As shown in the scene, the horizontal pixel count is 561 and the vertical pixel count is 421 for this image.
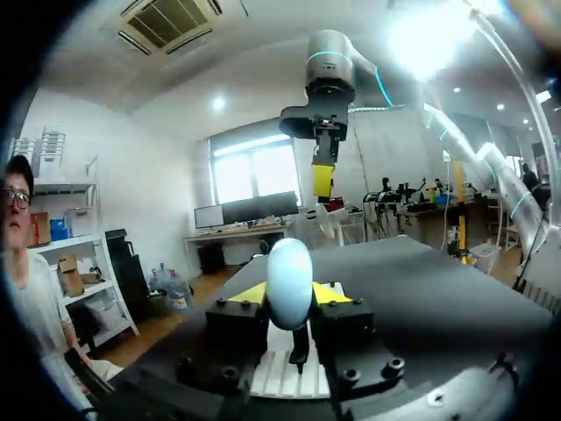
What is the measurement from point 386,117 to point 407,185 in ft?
5.115

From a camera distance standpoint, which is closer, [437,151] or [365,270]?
[365,270]

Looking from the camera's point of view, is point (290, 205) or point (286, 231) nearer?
point (286, 231)

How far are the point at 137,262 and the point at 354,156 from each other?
3182mm

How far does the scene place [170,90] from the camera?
1.455 metres

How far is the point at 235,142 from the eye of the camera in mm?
3026

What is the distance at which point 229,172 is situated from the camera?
125.01 inches

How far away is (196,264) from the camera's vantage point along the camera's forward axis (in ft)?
8.960

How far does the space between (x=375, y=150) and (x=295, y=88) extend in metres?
1.531

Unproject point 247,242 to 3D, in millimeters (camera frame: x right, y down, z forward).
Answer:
(-646, 442, 2839)

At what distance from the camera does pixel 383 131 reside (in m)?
2.489

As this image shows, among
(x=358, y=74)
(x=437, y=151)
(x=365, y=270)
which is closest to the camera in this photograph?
(x=358, y=74)

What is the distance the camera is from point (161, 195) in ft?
7.343

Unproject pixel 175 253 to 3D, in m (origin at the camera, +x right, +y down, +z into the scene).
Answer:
(-1.692, 0.579, 2.354)

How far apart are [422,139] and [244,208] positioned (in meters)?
3.174

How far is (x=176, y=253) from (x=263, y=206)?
1522 millimetres

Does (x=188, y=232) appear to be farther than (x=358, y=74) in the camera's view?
Yes

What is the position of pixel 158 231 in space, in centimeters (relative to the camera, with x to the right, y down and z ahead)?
(-181.4, 23.2, 209.6)

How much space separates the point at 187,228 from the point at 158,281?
4.244 feet

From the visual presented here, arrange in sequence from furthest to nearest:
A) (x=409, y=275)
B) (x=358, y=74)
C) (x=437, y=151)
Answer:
(x=437, y=151), (x=409, y=275), (x=358, y=74)

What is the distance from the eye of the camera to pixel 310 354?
0.189 m

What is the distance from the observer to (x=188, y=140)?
9.449 ft

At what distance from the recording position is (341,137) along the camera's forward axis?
273mm
